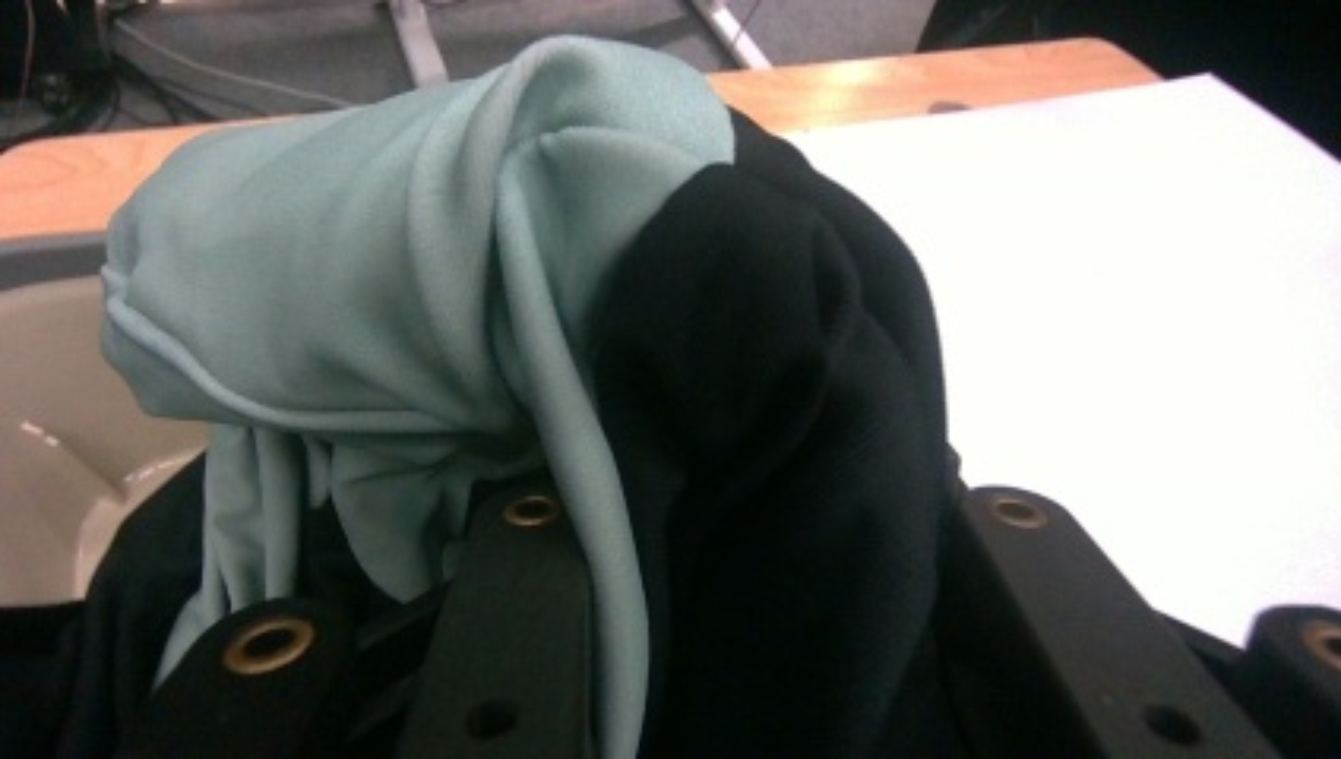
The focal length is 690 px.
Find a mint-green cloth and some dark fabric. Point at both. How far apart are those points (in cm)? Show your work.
Mint-green cloth: at (365, 254), depth ≈ 7.7 cm
Dark fabric: at (770, 393), depth ≈ 6.8 cm
Offset in the image plane ≈ 4.7 cm
Depth offset = 7.7 - 6.8 = 0.9 cm
Distance = √(offset in the image plane² + depth offset²) = √(4.7² + 0.9²) = 4.8 cm
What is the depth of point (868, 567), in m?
0.064
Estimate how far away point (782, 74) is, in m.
0.477
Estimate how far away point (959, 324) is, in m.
0.326
